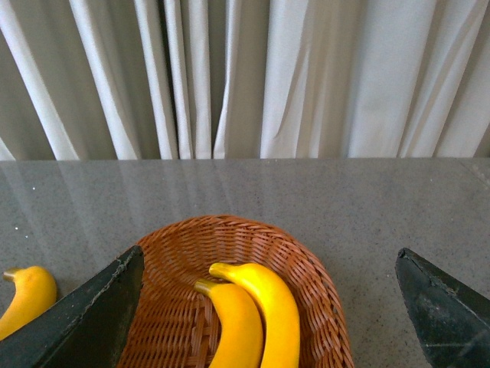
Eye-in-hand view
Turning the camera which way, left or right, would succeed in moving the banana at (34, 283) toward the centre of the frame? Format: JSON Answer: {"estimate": "left"}
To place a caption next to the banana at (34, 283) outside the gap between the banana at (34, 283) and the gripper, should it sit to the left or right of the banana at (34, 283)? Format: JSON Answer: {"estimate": "left"}
